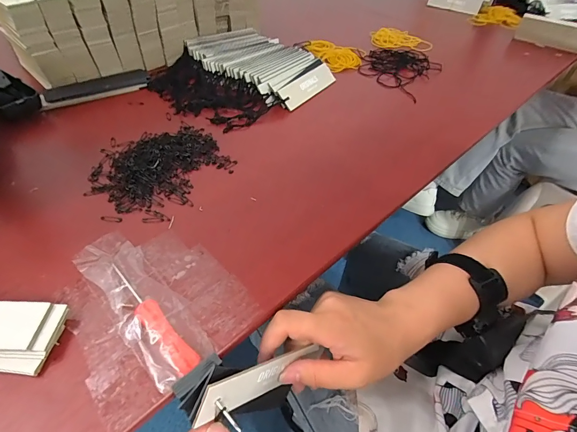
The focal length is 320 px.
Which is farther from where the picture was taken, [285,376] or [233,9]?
[233,9]

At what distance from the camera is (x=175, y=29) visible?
49.9cm

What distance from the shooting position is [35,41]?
1.312ft

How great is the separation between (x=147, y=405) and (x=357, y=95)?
472 millimetres

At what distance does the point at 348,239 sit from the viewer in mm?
297

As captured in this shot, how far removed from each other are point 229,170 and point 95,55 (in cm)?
28.5

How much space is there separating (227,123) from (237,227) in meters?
0.176

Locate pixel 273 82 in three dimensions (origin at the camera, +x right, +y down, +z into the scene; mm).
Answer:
(-21, -185, 447)

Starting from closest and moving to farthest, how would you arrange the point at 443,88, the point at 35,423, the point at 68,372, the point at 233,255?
1. the point at 35,423
2. the point at 68,372
3. the point at 233,255
4. the point at 443,88

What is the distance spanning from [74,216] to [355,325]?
264 millimetres

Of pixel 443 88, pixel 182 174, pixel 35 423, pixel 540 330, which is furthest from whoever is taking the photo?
pixel 443 88

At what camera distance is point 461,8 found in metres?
0.862

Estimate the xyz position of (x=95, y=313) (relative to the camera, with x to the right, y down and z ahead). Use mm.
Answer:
(-140, 71, 235)

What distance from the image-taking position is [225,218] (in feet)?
0.994

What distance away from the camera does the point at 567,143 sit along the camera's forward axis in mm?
897

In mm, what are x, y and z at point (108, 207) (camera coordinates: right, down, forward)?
(-171, -8, 306)

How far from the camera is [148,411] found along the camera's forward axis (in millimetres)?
195

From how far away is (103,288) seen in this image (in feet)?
0.810

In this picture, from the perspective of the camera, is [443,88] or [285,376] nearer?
[285,376]

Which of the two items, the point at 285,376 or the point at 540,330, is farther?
the point at 540,330

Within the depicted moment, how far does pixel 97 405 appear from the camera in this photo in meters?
0.196

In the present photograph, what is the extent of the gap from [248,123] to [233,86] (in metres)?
0.086

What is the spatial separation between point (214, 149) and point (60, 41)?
10.22 inches
